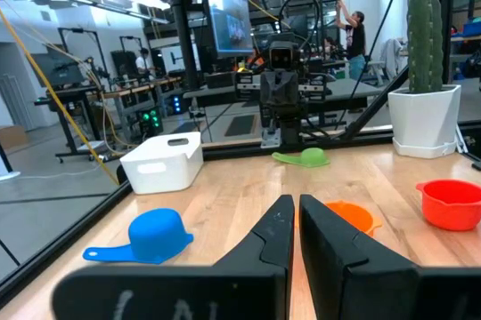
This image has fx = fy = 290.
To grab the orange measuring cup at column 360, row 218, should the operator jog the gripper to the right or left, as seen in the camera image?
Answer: right
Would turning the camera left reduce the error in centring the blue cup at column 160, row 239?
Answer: yes
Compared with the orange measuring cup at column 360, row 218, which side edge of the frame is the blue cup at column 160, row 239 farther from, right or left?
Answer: right
